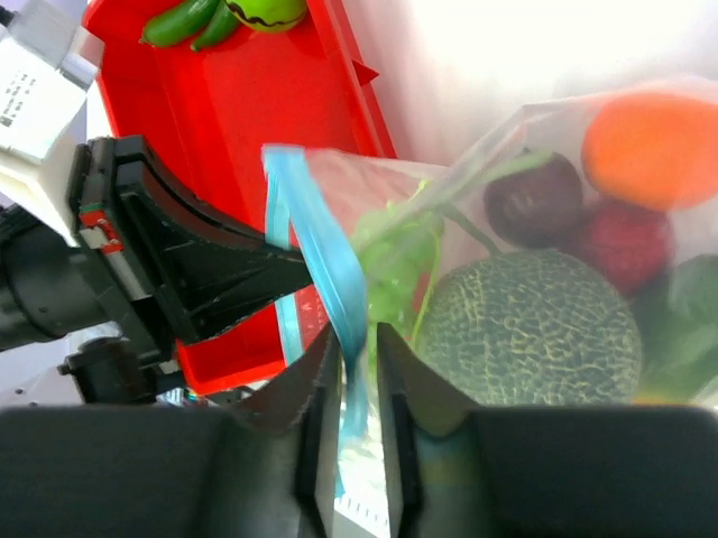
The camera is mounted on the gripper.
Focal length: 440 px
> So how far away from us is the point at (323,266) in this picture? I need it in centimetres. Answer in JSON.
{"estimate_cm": 13.3}
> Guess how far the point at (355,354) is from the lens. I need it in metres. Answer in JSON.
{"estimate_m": 0.133}
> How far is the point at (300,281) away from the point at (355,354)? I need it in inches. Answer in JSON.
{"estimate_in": 5.0}
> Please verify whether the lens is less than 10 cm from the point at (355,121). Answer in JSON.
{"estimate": false}
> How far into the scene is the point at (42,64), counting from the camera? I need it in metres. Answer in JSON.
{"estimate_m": 0.137}
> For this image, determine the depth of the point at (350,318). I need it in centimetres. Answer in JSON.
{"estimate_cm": 13.2}
